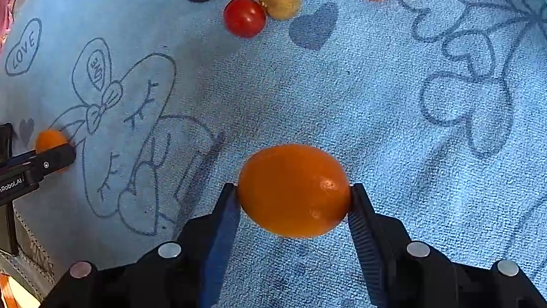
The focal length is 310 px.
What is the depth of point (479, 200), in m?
0.144
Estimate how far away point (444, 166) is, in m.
0.153
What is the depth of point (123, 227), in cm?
19.7
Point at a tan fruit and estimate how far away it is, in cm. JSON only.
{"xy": [278, 0], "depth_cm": 18.9}
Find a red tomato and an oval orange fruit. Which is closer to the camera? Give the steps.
Red tomato: at (245, 16), depth ≈ 19.2 cm
Oval orange fruit: at (295, 190), depth ≈ 10.6 cm
Compare the depths: 10.6 < 19.2
Answer: oval orange fruit
